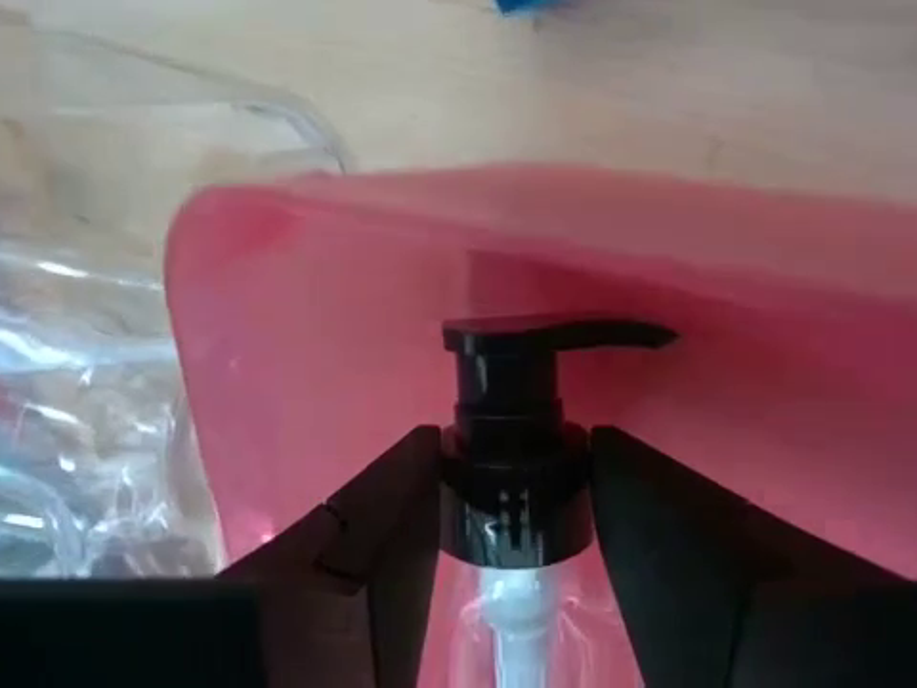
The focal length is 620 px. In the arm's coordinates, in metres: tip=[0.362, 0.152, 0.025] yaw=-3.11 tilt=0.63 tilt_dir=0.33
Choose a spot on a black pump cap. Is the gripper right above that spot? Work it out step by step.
Black pump cap: pixel (514, 348)
Going straight down, the gripper lands at: (519, 457)
Gap right in the picture ≈ 0.000 m
Gap up in the picture ≈ 0.023 m
Picture right, in the arm's axes = (cos(yaw), sin(yaw)) = (cos(-3.11), sin(-3.11)) = (-1.000, -0.032)
Picture up, in the arm's axes = (-sin(yaw), cos(yaw)) = (0.032, -1.000)
Move = gap right * picture right + gap up * picture up = 0.000 * (-1.000, -0.032) + 0.023 * (0.032, -1.000) = (0.001, -0.023) m
Target = tip + move = (0.362, 0.152) + (0.001, -0.023) = (0.363, 0.129) m
Length of the move = sqrt(0.001^2 + (-0.023)^2) = 0.023 m
Lined up (within 0.02 m)? 0.023 >= 0.02, so no
